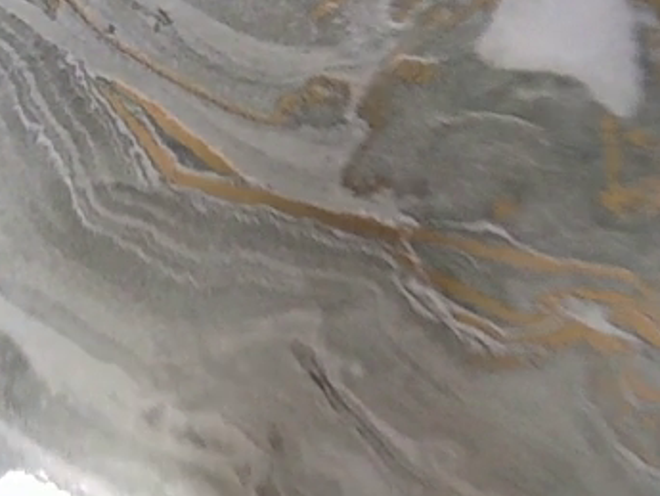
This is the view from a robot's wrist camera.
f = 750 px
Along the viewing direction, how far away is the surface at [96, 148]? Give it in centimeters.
About 9.9 centimeters from the camera.
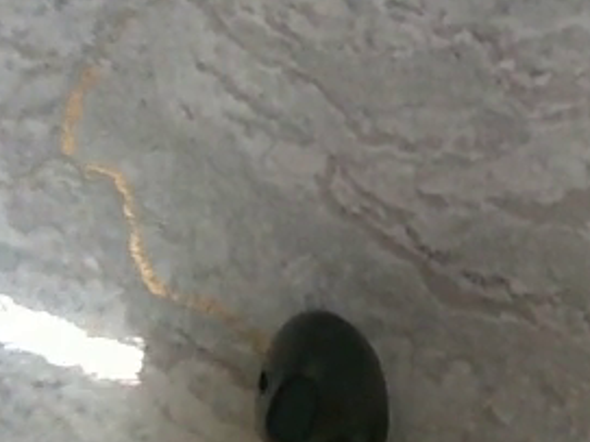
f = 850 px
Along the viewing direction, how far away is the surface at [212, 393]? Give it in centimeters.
About 9.9 centimeters from the camera.
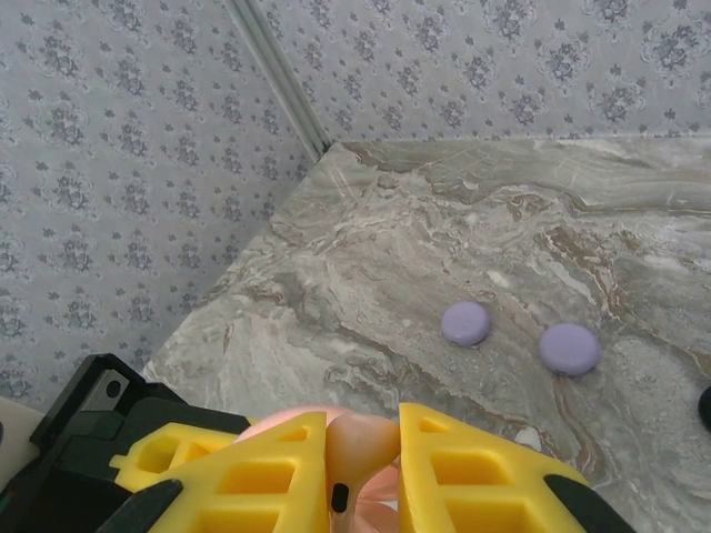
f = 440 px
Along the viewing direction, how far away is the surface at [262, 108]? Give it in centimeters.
About 81.0 centimeters from the camera.
